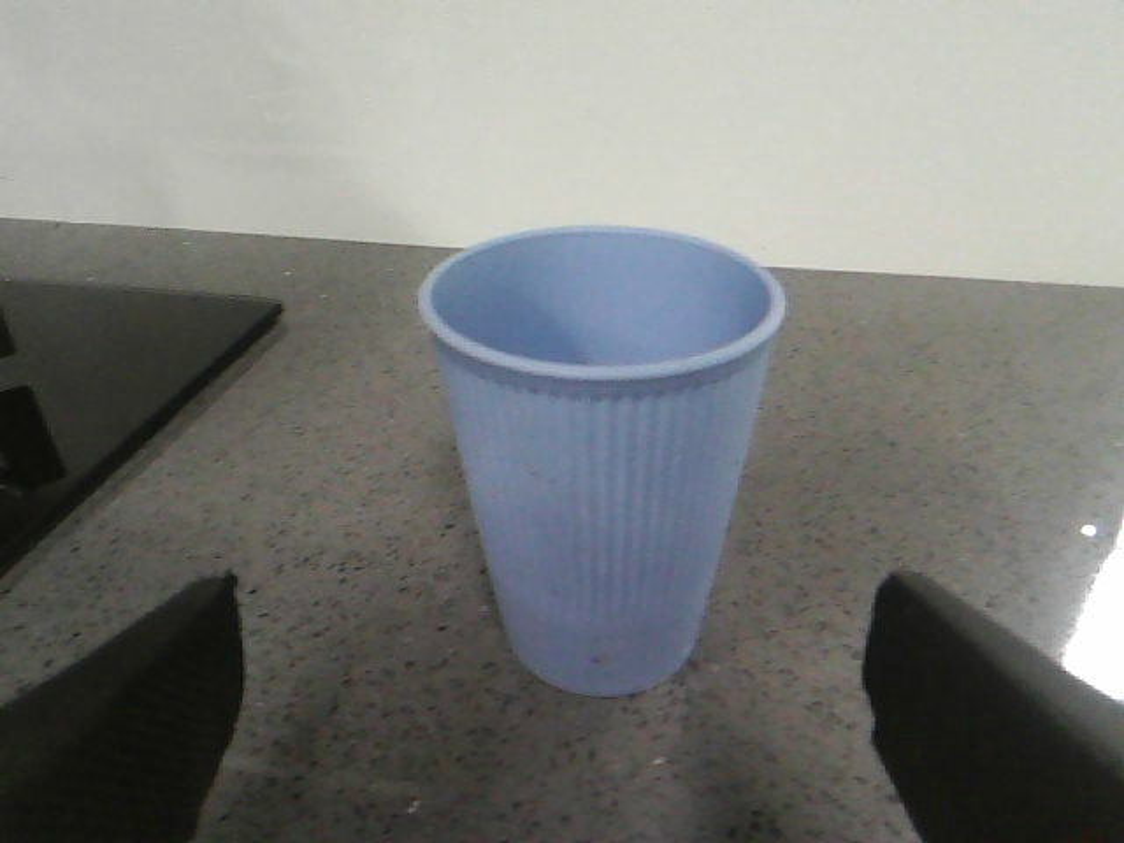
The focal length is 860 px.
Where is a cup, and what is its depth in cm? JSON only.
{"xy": [606, 457], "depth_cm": 17.1}
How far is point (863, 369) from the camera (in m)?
0.38
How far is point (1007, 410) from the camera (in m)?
0.35
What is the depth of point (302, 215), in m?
0.52
